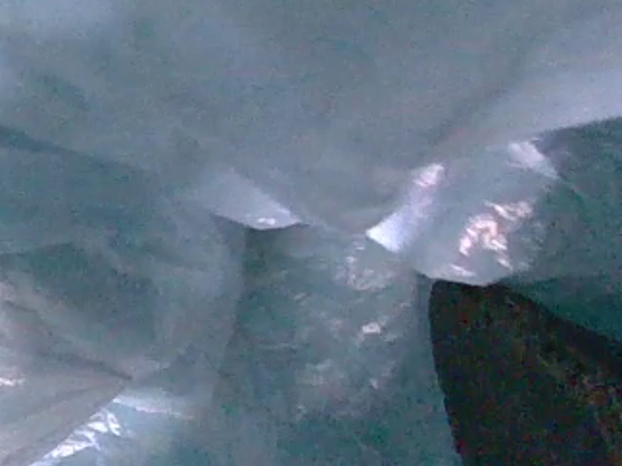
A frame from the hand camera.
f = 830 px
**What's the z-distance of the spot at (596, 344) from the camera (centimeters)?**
~10.3 cm

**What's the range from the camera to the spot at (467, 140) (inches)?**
~4.6 in

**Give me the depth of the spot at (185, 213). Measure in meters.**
~0.126 m

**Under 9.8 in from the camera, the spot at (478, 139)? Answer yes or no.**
Yes

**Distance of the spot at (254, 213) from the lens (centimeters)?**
~12.4 cm

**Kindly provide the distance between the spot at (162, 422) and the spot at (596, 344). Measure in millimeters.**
~73 mm

